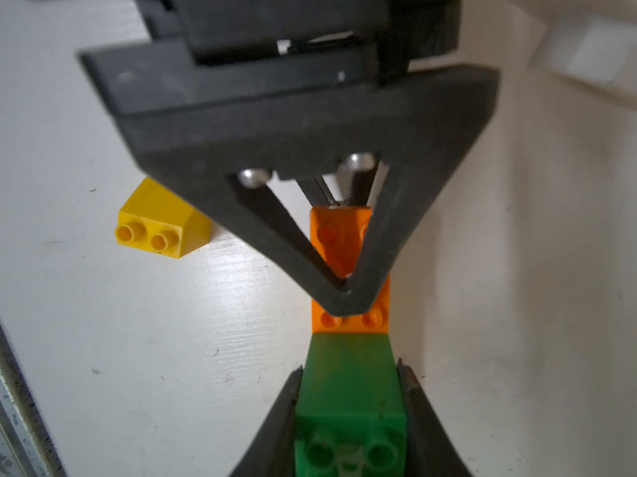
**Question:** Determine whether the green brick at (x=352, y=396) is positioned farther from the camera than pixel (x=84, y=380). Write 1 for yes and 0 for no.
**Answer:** 0

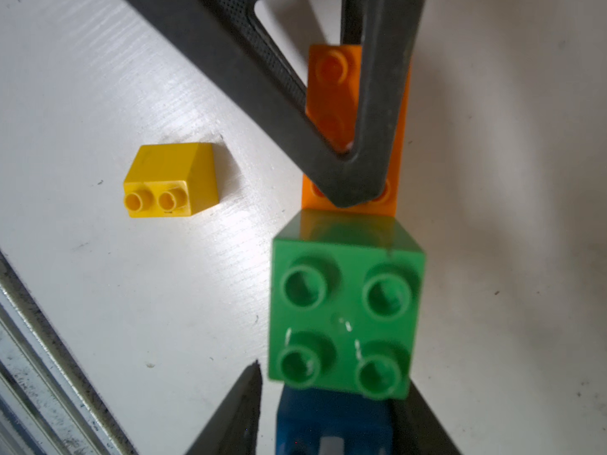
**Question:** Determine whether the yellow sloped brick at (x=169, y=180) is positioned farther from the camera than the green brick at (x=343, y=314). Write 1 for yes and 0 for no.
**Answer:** 1

